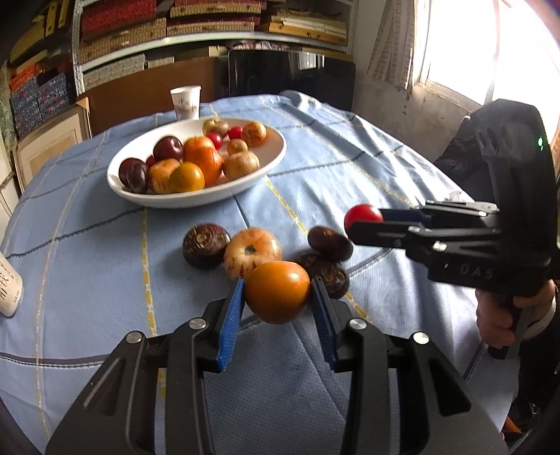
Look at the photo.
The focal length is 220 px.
<question>Give me the depth of the point at (284, 203). Use cm. Reply in plain English.</question>
<answer>The point at (284, 203) appears at a camera distance of 24 cm.</answer>
<question>From the orange fruit at (277, 292), how far is the point at (256, 393) in cm? Reply in plain English.</question>
<answer>The straight-line distance between the orange fruit at (277, 292) and the point at (256, 393) is 7 cm.</answer>
<question>Could you figure out which of the orange fruit at (277, 292) and the white fruit bowl at (232, 188) is farther away? Reply in plain English.</question>
<answer>Of the orange fruit at (277, 292) and the white fruit bowl at (232, 188), the camera is farther from the white fruit bowl.</answer>
<question>Work out how far the point at (329, 233) is from the white fruit bowl at (232, 188). Use cm. Reply in plain English.</question>
<answer>Between the point at (329, 233) and the white fruit bowl at (232, 188), the distance is 10 cm.</answer>
